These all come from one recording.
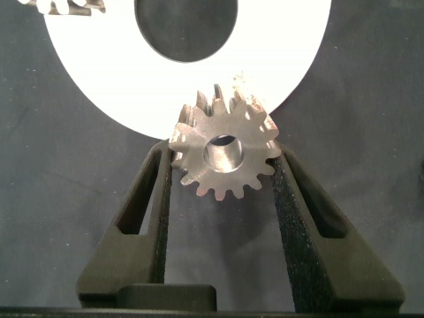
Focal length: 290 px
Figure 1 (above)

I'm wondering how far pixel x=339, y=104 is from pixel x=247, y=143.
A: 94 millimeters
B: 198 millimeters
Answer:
A
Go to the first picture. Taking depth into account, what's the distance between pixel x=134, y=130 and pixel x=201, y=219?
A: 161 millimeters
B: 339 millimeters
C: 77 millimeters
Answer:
C
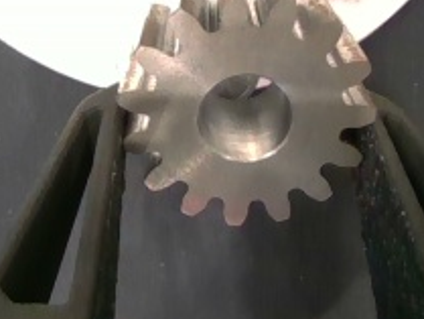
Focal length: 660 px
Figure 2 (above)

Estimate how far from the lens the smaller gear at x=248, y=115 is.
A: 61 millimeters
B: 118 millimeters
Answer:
B
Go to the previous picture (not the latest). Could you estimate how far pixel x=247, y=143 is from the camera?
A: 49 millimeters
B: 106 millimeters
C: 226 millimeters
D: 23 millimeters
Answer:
B
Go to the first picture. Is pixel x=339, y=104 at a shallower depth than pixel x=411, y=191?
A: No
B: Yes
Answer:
B
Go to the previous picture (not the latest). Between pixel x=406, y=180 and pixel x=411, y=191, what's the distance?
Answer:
11 millimeters
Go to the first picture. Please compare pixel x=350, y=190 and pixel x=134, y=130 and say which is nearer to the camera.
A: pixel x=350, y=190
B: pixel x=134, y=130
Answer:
B
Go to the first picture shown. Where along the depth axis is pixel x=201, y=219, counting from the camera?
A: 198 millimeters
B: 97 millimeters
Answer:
A
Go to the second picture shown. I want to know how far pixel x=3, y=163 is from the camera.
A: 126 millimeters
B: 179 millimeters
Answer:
B
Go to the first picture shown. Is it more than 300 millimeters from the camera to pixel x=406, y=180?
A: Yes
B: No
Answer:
B
